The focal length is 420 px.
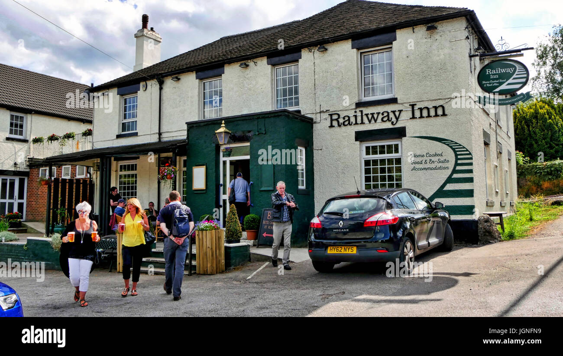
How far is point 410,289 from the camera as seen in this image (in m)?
6.66

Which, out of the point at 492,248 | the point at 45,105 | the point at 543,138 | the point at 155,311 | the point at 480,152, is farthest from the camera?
the point at 543,138

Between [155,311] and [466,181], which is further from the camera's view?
[466,181]

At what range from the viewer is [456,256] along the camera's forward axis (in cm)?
954

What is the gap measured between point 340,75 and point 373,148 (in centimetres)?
260

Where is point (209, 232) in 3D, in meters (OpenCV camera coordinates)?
(-1.62, 1.22, 9.50)

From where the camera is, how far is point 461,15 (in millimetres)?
11570

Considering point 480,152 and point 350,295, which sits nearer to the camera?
point 350,295

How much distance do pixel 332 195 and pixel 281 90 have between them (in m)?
4.25

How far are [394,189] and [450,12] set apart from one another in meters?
6.16

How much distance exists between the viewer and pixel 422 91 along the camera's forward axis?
12.3 meters

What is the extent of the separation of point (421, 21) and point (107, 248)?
35.4 feet

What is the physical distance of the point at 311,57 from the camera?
555 inches

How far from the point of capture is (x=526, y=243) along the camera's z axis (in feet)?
33.6

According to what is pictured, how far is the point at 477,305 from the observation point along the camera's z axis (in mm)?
5512

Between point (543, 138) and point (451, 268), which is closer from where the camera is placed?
point (451, 268)

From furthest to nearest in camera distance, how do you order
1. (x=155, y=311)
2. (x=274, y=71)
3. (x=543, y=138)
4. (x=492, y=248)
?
(x=543, y=138) > (x=274, y=71) > (x=492, y=248) > (x=155, y=311)

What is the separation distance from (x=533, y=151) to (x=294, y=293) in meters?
30.4

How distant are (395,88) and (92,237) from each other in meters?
9.44

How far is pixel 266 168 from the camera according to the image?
12453 mm

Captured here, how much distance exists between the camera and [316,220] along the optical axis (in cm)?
821

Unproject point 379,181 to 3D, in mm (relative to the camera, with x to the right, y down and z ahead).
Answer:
(3005, 106, 12898)

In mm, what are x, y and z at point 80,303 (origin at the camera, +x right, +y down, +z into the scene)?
(-3340, 2090, 7004)
